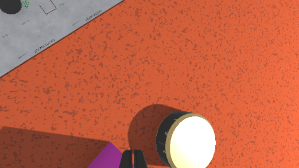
The gap between the jaw tips and the can is about 185 millimetres.
